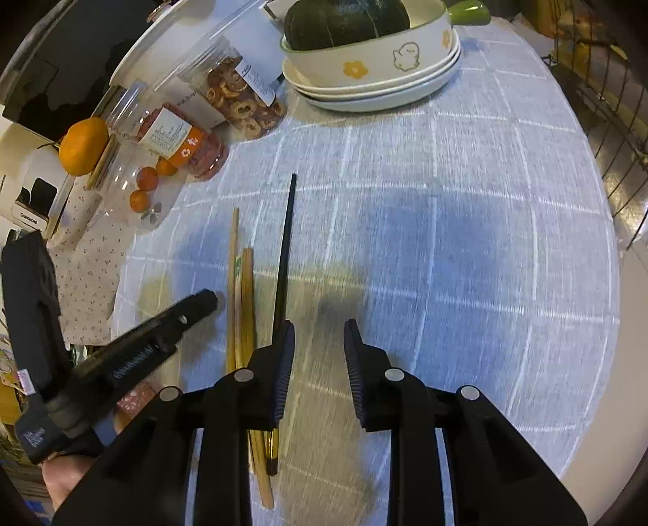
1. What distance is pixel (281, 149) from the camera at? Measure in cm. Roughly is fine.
~22 cm
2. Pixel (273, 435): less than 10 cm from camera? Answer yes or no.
no
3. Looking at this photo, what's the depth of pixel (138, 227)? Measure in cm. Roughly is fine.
~34 cm
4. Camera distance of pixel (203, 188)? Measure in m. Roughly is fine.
~0.26 m
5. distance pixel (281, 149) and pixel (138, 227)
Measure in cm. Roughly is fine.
~30 cm
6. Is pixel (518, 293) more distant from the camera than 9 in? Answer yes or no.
no
